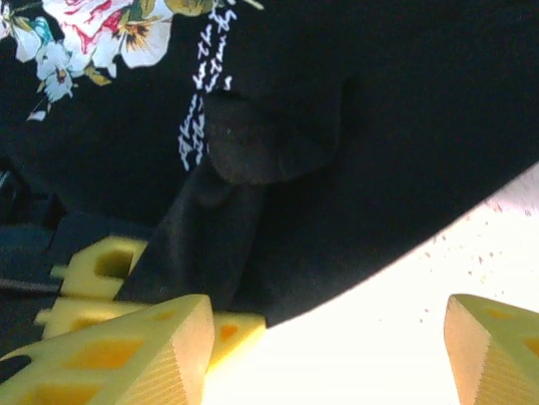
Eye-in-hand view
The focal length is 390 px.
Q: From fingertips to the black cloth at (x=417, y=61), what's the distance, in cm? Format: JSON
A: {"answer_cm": 12.5}
